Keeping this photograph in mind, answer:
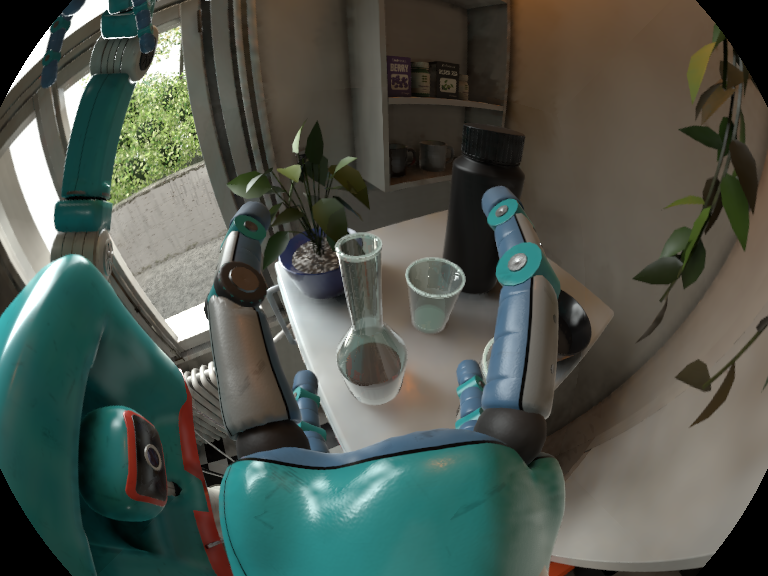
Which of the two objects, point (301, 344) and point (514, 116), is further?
point (514, 116)

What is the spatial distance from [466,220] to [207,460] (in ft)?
5.952

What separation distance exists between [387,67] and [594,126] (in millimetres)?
566

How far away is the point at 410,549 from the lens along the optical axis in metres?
0.018

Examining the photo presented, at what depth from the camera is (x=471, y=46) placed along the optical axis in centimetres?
57.5

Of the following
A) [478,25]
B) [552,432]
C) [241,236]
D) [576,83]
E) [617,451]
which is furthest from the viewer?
[552,432]

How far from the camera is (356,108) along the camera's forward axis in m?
0.598

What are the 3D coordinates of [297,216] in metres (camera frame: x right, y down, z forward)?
(-0.123, -0.101, 0.339)

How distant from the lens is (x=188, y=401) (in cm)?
28.0

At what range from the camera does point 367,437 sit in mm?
265

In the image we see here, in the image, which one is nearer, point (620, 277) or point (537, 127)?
point (620, 277)

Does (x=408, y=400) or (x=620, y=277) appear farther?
(x=620, y=277)

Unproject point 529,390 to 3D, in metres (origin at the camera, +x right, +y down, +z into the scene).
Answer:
(0.028, 0.020, 0.041)

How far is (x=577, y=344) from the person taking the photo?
31.7cm

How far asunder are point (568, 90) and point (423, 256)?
2.161 ft

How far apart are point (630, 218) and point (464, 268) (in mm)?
549

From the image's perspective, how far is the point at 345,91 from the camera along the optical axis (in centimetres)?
57.7

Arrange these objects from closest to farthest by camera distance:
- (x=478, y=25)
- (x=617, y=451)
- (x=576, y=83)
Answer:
(x=617, y=451)
(x=576, y=83)
(x=478, y=25)

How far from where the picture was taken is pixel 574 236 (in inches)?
24.83

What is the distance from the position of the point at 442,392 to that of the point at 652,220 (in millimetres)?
684

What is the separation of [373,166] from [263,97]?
1.175ft

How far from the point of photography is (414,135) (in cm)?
75.9

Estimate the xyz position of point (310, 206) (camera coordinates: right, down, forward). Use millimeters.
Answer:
(-118, -131, 385)
